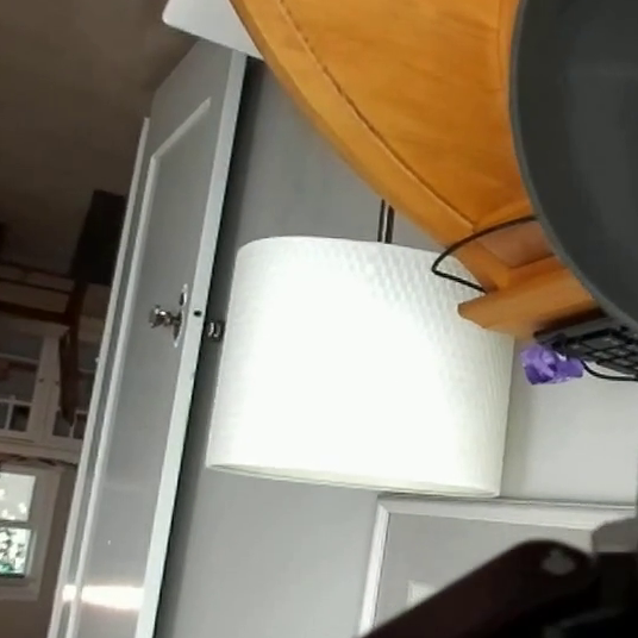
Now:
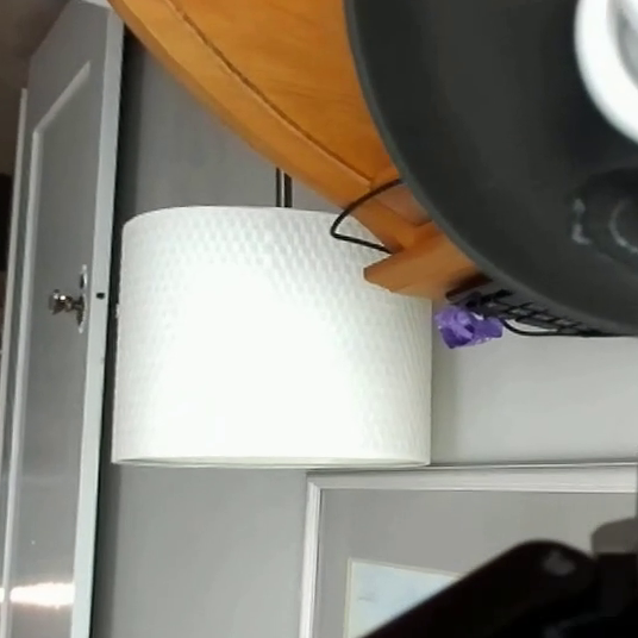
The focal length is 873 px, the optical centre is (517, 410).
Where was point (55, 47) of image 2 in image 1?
[179, 82]
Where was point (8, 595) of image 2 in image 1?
[80, 593]
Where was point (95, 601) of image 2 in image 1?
[162, 606]
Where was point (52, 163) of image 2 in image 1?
[165, 188]
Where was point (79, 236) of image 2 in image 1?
[183, 257]
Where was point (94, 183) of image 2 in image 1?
[203, 209]
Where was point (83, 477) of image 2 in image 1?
[163, 487]
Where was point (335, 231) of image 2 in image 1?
[435, 268]
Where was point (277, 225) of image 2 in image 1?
[380, 259]
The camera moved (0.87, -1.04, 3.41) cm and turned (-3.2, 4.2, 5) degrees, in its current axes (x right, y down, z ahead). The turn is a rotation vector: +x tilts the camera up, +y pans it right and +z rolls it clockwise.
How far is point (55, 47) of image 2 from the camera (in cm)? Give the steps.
In image 1: (179, 82)
Lens distortion: small
Corrected for the turn = (179, 82) rotated by (3.2, -4.2, -5) degrees = (63, 49)
Shift in x = 63 - 55 = 8 px, too small to triangulate
Depth by eye ~ 265.5 cm
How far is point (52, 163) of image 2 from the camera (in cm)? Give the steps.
In image 1: (165, 188)
Lens distortion: small
Corrected for the turn = (165, 188) rotated by (3.2, -4.2, -5) degrees = (61, 163)
Shift in x = 61 - 52 = 9 px, too small to triangulate
Depth by eye ~ 255.2 cm
